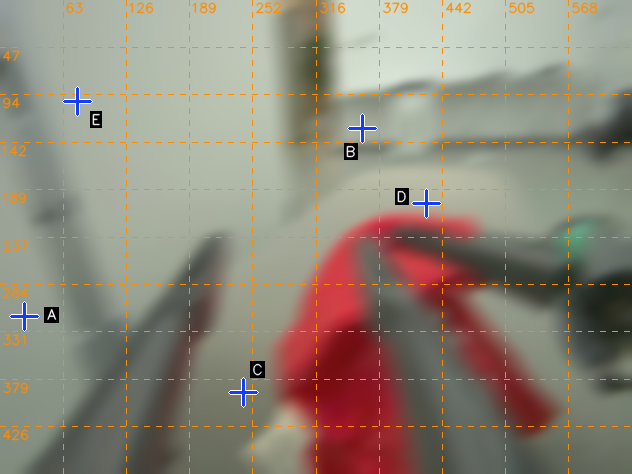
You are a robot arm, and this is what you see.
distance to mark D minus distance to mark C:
407 mm
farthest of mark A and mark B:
mark B
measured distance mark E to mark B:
3860 mm
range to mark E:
538 mm
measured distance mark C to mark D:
590 mm
